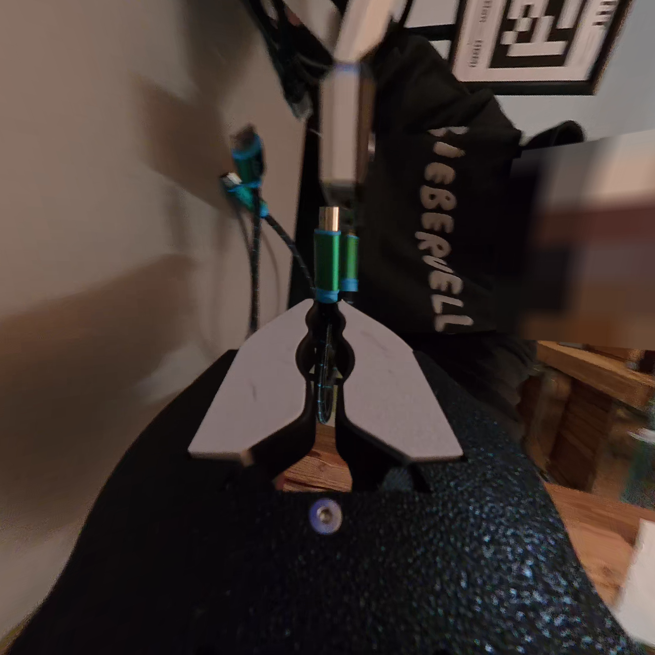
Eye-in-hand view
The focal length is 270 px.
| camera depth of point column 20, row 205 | 11 cm |
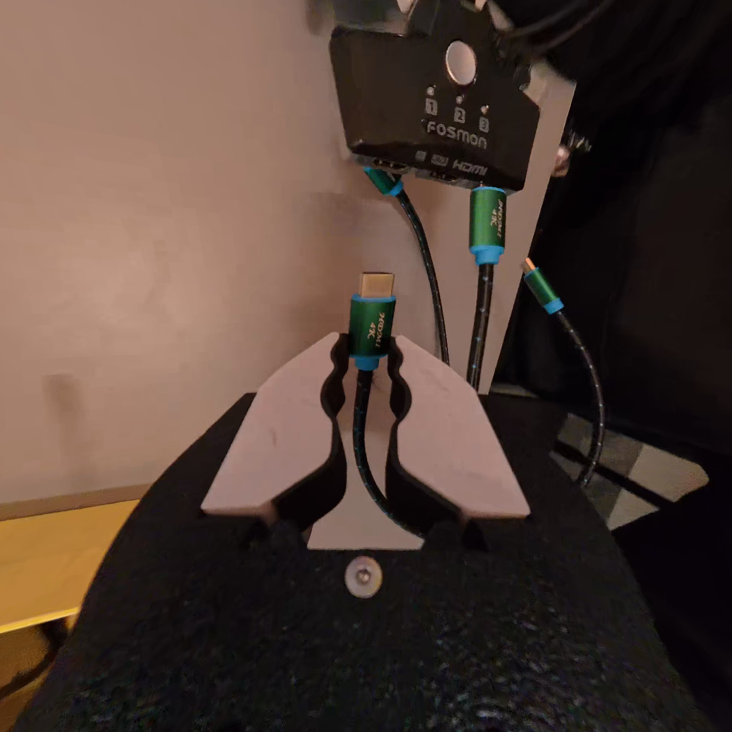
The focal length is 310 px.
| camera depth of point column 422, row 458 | 7 cm |
